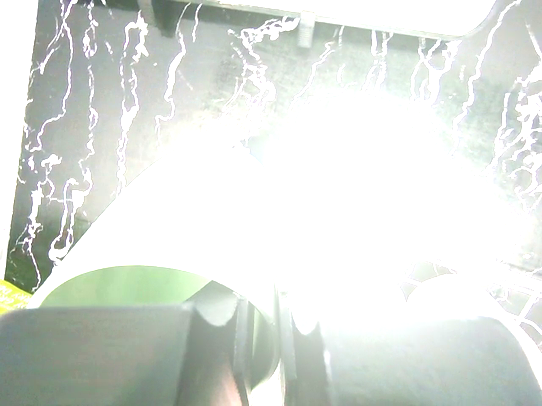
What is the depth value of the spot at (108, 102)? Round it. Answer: Approximately 13 in.
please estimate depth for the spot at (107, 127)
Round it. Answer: Approximately 14 in.
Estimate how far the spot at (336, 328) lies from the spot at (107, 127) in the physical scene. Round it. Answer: Approximately 15 in.
